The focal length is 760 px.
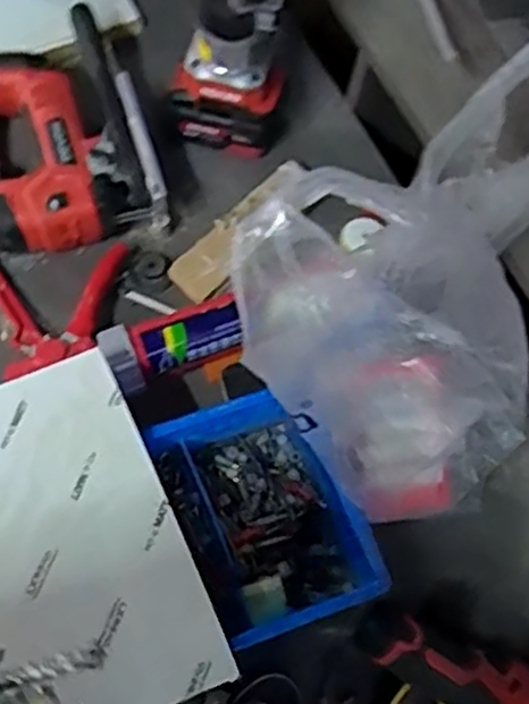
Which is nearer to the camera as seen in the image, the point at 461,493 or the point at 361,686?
the point at 361,686

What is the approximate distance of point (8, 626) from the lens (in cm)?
56.0

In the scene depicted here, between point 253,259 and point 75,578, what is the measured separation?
0.293 metres

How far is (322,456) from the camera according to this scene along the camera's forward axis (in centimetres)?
62.6

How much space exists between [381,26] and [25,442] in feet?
1.919

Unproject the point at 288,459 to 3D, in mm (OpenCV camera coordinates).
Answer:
(23, 105, 732)

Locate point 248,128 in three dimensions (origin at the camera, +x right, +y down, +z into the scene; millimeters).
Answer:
(-20, -238, 859)

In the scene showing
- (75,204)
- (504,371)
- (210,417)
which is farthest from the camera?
(75,204)

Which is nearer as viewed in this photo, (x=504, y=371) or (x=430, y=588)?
(x=504, y=371)

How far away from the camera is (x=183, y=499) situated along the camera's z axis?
0.668 metres

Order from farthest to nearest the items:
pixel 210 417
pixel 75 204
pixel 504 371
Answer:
pixel 75 204 > pixel 210 417 > pixel 504 371

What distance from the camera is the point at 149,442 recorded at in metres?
0.653

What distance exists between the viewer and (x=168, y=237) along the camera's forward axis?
84.3 centimetres

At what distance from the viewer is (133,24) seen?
940 millimetres

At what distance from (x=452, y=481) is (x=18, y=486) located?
0.399m

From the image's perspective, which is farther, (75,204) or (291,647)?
(75,204)

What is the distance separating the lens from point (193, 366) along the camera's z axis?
75.8 centimetres

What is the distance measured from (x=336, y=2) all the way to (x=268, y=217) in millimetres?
560

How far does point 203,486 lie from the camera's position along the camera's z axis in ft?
2.227

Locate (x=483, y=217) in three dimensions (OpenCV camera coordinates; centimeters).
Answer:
(17.5, -10.7, 65.2)

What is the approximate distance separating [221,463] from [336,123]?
44.0 centimetres

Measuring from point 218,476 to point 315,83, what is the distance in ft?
1.619

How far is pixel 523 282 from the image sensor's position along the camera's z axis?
748mm
